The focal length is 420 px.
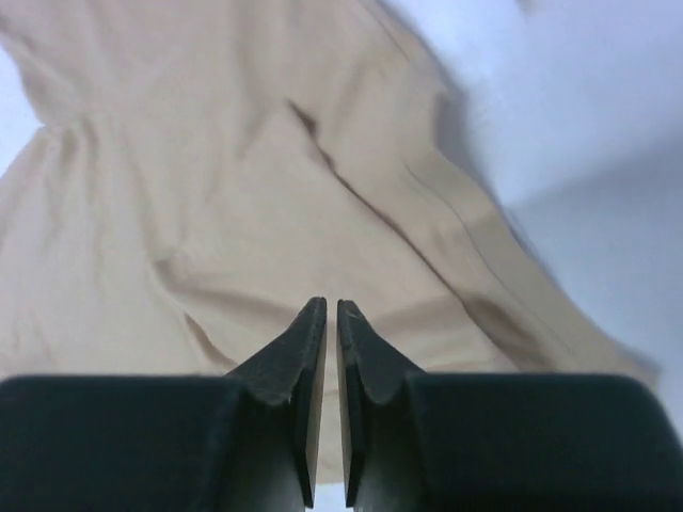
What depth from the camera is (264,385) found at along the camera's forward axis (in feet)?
0.241

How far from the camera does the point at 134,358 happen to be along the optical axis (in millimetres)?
357

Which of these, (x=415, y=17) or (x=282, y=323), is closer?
(x=415, y=17)

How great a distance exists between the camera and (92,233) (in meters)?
0.333

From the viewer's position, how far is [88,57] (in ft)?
0.919

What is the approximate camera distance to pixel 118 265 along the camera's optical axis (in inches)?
13.02

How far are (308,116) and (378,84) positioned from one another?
42mm

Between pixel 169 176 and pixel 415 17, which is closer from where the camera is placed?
pixel 415 17

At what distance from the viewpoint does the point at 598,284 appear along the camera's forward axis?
18.8 centimetres

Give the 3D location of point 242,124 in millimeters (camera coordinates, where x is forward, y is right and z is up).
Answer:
(244, -56, 76)

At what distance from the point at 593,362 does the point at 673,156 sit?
9.5 cm

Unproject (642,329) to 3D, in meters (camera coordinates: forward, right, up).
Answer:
(0.184, 0.135, -0.033)

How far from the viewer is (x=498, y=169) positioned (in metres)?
0.192

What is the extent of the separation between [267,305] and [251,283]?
18mm

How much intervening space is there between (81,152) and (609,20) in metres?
0.333

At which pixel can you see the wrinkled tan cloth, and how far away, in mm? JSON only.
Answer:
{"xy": [215, 192], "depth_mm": 268}

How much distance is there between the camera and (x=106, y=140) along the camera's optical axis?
0.296m

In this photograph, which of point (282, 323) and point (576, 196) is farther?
point (282, 323)
